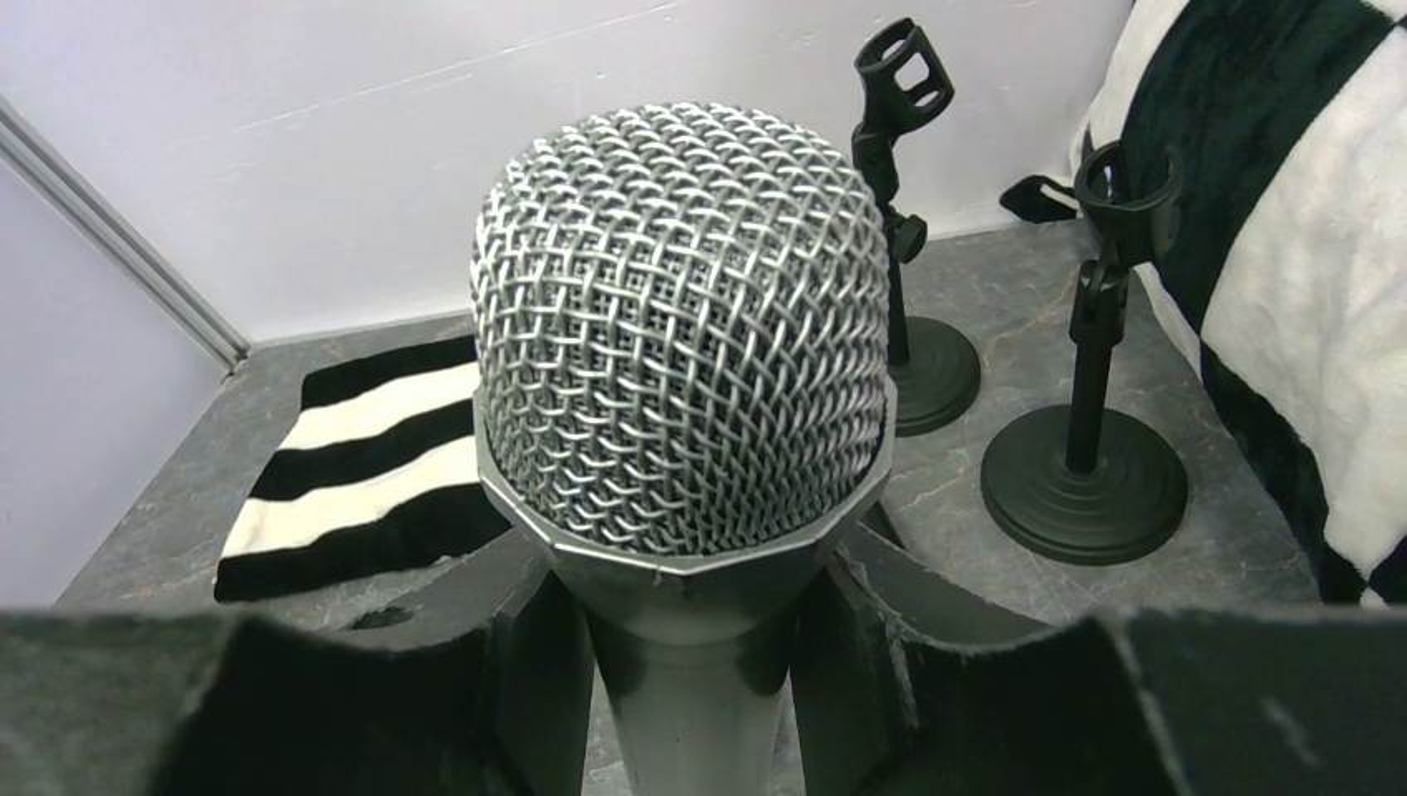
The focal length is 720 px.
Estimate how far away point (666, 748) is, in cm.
11.4
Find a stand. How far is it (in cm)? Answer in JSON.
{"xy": [1082, 468], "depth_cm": 41.6}
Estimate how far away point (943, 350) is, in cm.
52.1
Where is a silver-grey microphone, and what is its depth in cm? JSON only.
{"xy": [686, 397], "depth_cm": 6.8}
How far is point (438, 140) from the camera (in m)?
0.674
